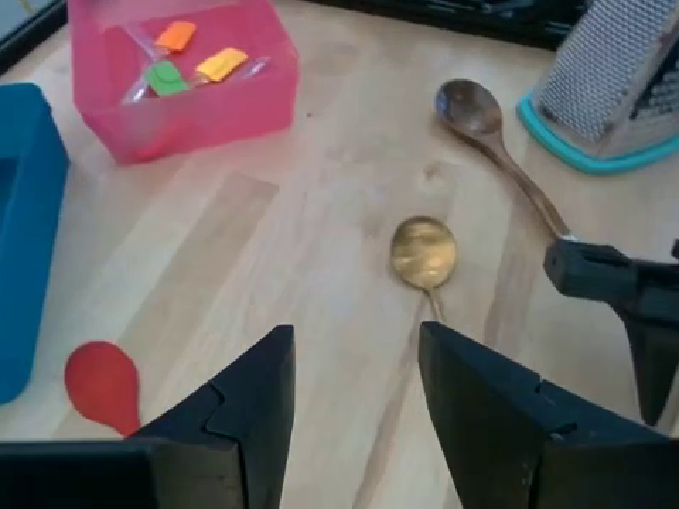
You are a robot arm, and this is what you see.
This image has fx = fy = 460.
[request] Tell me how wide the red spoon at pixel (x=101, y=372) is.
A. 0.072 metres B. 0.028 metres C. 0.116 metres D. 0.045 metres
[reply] D. 0.045 metres
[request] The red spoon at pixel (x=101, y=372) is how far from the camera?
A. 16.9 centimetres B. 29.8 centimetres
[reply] B. 29.8 centimetres
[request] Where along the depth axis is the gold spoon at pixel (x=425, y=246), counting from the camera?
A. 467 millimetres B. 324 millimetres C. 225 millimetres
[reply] B. 324 millimetres
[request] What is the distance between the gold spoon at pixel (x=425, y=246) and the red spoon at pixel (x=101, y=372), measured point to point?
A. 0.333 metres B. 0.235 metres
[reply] B. 0.235 metres
